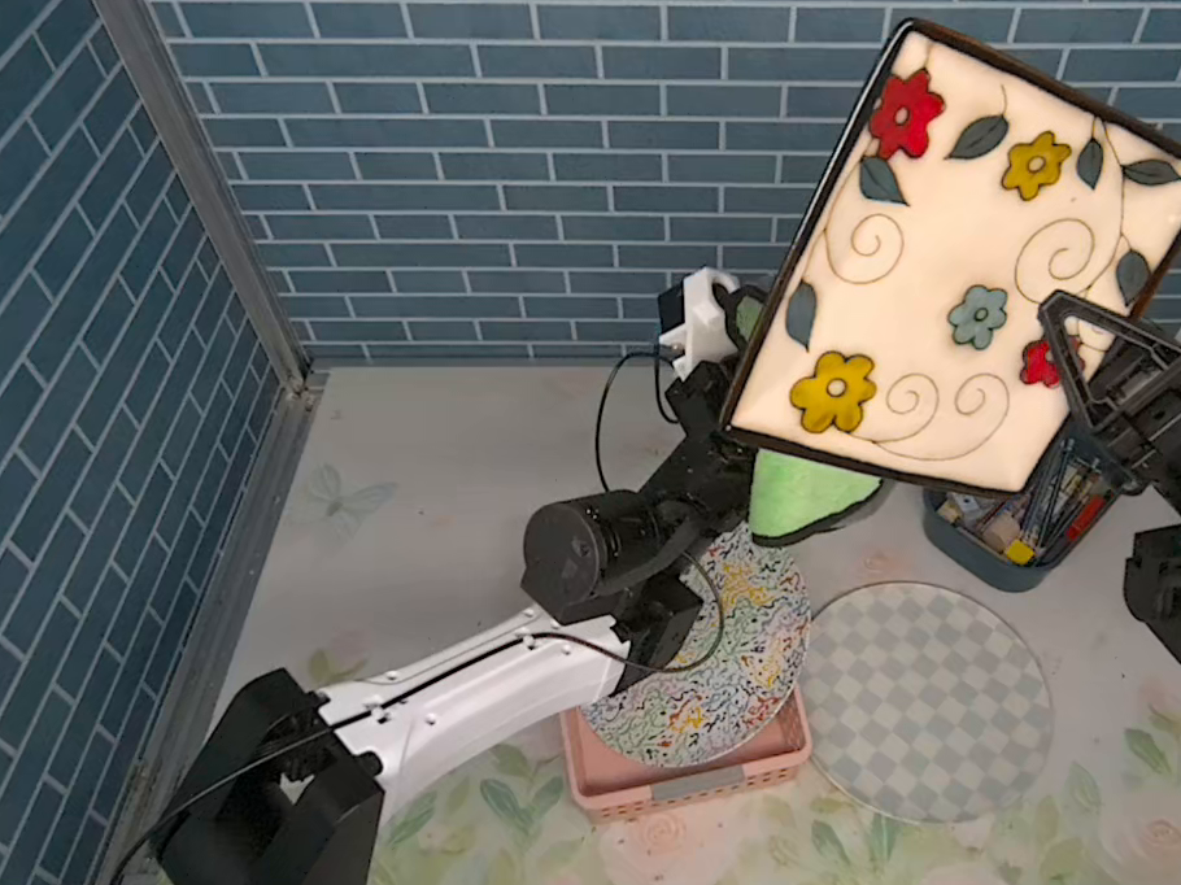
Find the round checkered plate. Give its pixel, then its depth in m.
(927, 703), 0.937 m
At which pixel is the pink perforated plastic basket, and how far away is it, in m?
(606, 783), 0.870 m
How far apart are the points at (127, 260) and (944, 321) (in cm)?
81.7
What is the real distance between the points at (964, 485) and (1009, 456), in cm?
3.0
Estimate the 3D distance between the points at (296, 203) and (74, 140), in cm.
25.1
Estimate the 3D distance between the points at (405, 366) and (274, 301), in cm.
17.4
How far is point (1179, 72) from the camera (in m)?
0.970
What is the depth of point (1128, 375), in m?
0.521
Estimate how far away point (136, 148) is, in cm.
94.4
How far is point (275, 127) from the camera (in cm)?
100.7
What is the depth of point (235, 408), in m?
1.133
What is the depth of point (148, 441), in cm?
94.5
